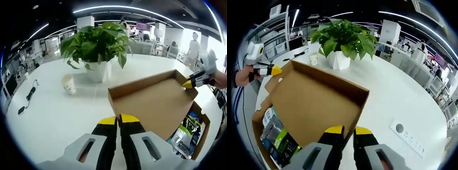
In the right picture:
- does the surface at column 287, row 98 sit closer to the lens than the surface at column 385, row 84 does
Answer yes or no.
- yes
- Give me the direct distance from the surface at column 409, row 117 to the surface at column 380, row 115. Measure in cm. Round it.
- Around 17 centimetres, point to point.
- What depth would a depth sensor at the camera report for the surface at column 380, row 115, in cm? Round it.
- It's 26 centimetres away.
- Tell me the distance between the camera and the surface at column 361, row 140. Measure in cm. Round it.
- It's 7 centimetres away.
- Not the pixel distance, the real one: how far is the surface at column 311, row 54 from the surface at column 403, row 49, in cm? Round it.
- I get 502 centimetres.
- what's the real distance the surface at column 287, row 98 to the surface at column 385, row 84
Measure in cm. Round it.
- Looks like 45 centimetres.
